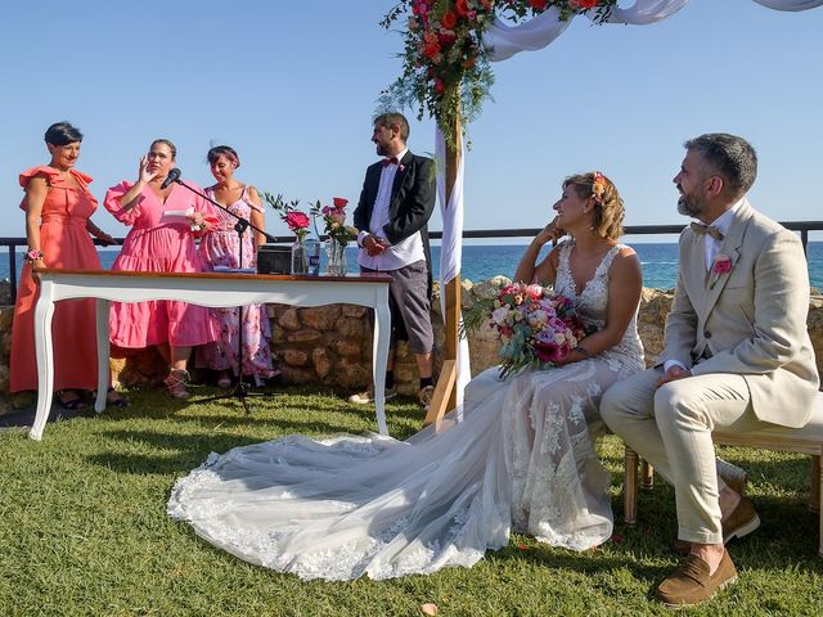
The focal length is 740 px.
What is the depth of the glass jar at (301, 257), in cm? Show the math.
Endpoints: (299, 240), (299, 275)
True span ≈ 23.1 cm
Span in the image = 275 − 240 = 35 px
Distance from the camera = focal length × true span / span in the image = 740 × 23.1 / 35 = 488.4 cm
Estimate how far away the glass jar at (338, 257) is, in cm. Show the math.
Endpoints: (336, 239), (336, 276)
True span ≈ 24.9 cm
Span in the image = 276 − 239 = 37 px
Distance from the camera = focal length × true span / span in the image = 740 × 24.9 / 37 = 498.0 cm
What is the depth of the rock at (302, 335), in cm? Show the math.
Endpoints: (286, 336), (323, 336)
True span ≈ 31.9 cm
Span in the image = 323 − 286 = 37 px
Distance from the camera = focal length × true span / span in the image = 740 × 31.9 / 37 = 638.0 cm
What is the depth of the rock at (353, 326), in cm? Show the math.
Endpoints: (336, 327), (370, 328)
True span ≈ 28.7 cm
Span in the image = √((370 − 336)² + (328 − 327)²) = 34 px
Distance from the camera = focal length × true span / span in the image = 740 × 28.7 / 34 = 624.6 cm
